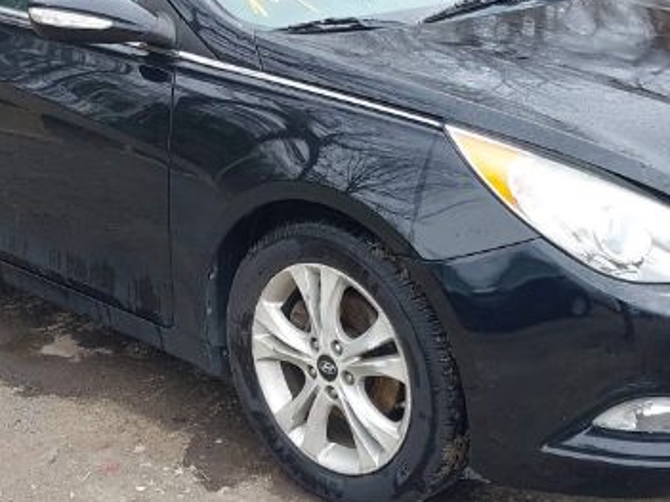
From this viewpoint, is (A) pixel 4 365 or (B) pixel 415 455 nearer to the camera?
(B) pixel 415 455

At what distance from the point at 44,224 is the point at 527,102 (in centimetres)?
159

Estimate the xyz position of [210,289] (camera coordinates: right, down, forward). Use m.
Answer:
(-0.32, 0.10, 3.32)

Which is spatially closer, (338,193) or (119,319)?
(338,193)

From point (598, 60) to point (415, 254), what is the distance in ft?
2.66

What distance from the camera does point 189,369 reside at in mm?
4044

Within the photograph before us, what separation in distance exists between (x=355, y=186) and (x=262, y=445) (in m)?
0.90

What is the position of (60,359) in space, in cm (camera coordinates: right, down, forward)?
(-90, 35, 417)

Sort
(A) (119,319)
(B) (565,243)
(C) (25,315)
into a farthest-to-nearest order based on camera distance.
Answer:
(C) (25,315)
(A) (119,319)
(B) (565,243)

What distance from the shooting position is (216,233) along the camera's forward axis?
3239 millimetres

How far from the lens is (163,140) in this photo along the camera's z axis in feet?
10.9

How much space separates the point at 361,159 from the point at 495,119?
314 mm

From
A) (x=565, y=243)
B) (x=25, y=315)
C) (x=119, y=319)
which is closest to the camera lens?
(x=565, y=243)

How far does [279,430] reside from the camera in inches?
129

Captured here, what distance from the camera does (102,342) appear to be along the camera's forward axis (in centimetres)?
429

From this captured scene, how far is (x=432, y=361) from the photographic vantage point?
9.37 feet

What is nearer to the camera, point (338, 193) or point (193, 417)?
point (338, 193)

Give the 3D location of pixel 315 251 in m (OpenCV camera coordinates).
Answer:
(-0.05, 0.00, 3.02)

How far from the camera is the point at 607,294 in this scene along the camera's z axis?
2.63 metres

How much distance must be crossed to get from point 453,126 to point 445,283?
35 cm

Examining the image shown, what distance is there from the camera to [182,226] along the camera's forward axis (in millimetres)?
3323

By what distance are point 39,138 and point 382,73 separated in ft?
3.87

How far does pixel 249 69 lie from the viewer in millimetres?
3172
